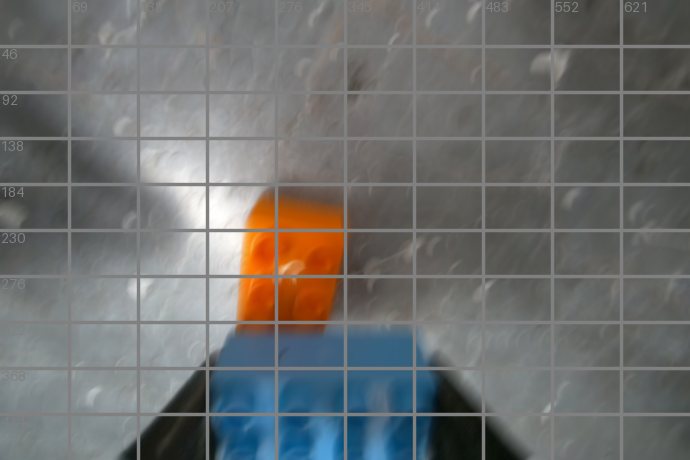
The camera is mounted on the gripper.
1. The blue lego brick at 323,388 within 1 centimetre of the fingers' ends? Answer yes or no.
No
